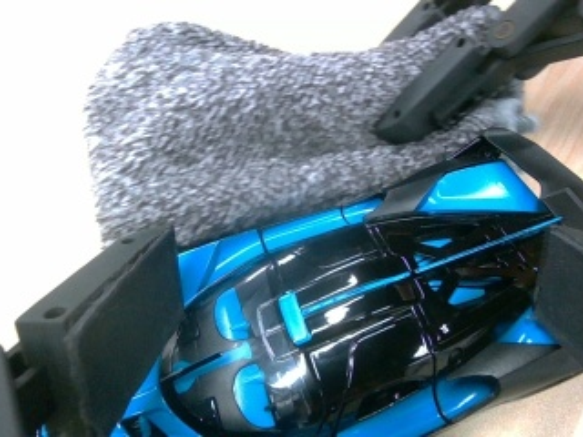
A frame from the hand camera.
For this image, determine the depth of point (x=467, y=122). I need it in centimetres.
12.1 cm
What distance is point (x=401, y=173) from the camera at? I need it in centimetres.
12.1 cm
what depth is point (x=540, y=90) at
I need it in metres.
0.172 m
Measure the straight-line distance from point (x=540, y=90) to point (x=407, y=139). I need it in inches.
3.8 in
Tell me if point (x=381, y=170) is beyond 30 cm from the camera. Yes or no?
no
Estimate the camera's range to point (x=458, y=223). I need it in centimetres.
10.3 cm
